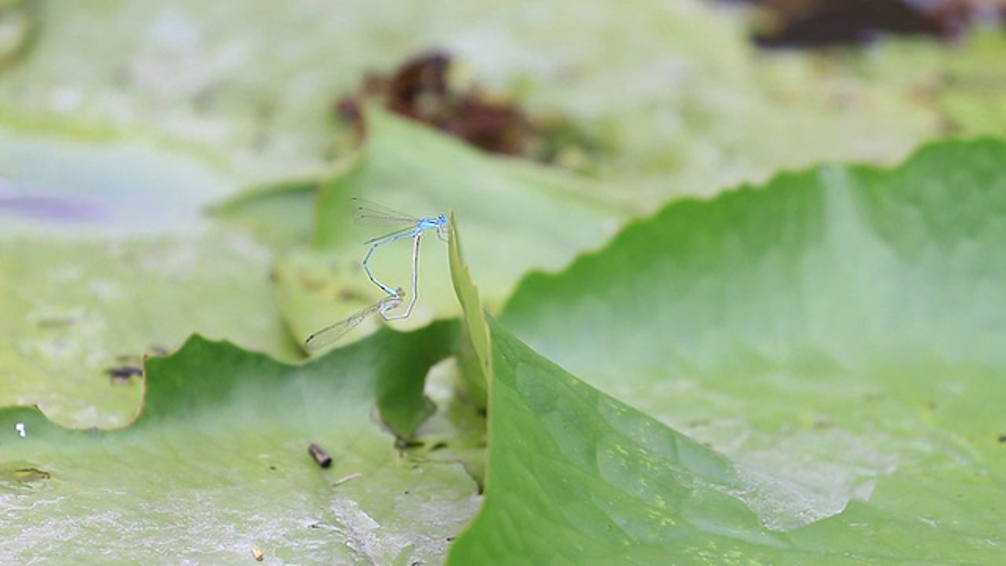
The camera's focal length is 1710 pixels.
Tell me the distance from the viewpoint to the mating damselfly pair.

36.1cm

